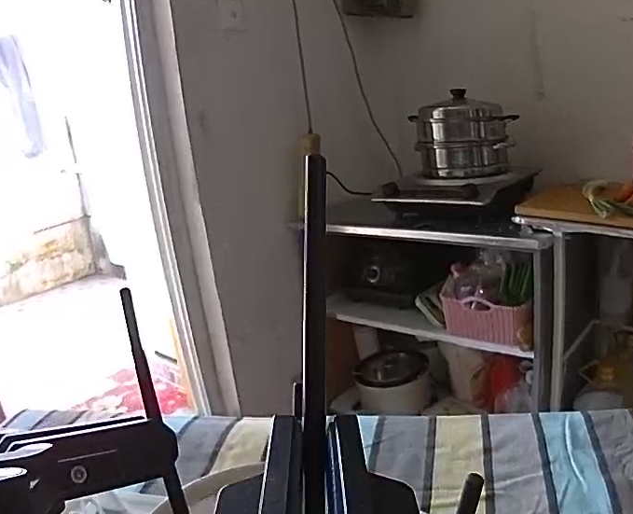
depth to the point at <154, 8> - 1.31 m
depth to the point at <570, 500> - 0.40 m
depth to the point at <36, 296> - 3.11 m
